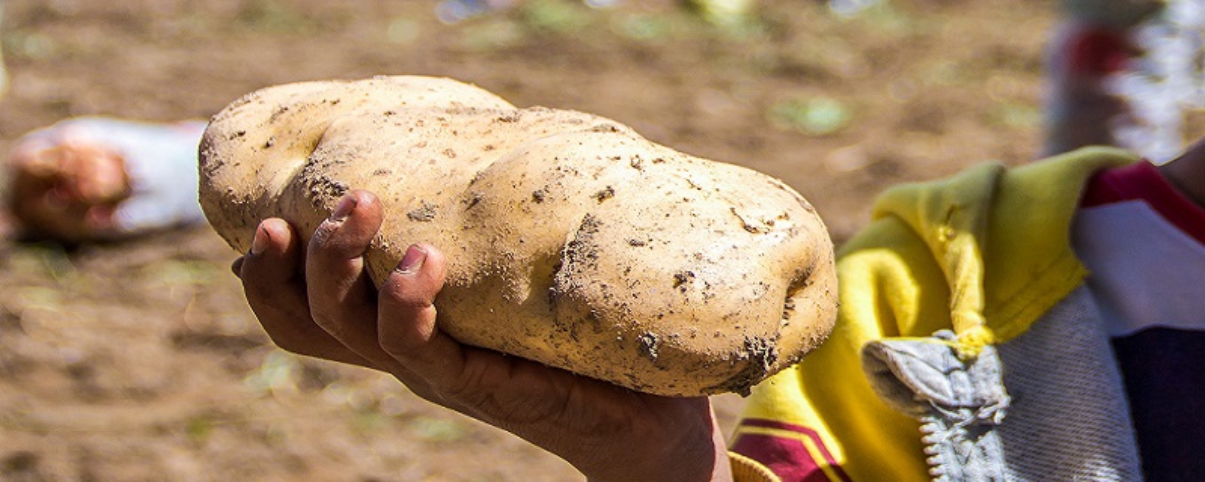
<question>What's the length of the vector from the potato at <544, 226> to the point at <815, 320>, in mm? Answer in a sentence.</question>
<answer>The direct distance between the potato at <544, 226> and the point at <815, 320> works out to 76 mm.</answer>
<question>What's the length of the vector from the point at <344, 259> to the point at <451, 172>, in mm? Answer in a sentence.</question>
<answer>The direct distance between the point at <344, 259> and the point at <451, 172> works out to 46 mm.</answer>
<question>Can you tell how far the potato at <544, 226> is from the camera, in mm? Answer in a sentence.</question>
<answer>From where the picture was taken, the potato at <544, 226> is about 538 mm away.</answer>
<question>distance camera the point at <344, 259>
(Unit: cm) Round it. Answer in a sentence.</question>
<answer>From where the picture was taken, the point at <344, 259> is about 53 cm away.</answer>
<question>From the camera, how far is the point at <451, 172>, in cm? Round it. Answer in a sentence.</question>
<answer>Along the camera's viewing axis, the point at <451, 172> is 56 cm out.</answer>
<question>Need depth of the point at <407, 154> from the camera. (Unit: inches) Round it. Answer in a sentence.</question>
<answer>In this image, the depth of the point at <407, 154> is roughly 22 in.</answer>
